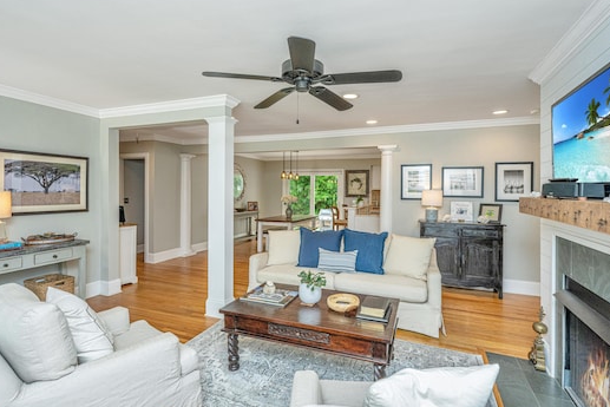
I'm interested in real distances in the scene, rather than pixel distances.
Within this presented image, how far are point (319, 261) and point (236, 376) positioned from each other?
1.52 m

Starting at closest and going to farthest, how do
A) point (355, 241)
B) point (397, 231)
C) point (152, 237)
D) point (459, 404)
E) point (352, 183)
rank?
point (459, 404)
point (355, 241)
point (397, 231)
point (152, 237)
point (352, 183)

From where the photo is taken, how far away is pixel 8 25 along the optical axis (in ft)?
6.63

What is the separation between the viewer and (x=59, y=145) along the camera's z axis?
3.85 metres

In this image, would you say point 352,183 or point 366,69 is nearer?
point 366,69

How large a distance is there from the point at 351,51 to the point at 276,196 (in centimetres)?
756

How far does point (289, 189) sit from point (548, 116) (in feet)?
24.6

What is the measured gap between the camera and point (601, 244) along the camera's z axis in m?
1.74

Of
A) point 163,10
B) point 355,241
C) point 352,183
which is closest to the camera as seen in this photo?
point 163,10

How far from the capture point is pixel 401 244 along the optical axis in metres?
3.52

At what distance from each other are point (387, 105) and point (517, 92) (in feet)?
4.17

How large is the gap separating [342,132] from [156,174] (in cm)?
352

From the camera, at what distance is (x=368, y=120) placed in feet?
14.9

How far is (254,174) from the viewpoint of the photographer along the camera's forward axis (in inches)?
365

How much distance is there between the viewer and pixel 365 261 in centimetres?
356

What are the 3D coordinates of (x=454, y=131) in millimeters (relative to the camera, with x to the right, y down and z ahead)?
(2130, -1026, 4614)

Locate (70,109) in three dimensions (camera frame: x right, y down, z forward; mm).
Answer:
(-2801, -1131, 3902)

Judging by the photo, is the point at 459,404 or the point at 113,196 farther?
the point at 113,196

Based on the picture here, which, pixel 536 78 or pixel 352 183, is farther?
pixel 352 183

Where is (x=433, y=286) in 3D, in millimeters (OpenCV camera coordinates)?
(1218, 778, 3107)

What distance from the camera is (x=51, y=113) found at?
12.3ft

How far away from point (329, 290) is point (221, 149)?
1.87 metres

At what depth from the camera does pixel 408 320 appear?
10.4ft
